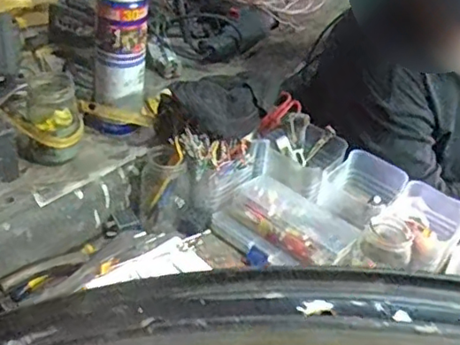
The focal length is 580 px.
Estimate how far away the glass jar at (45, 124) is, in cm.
73.9
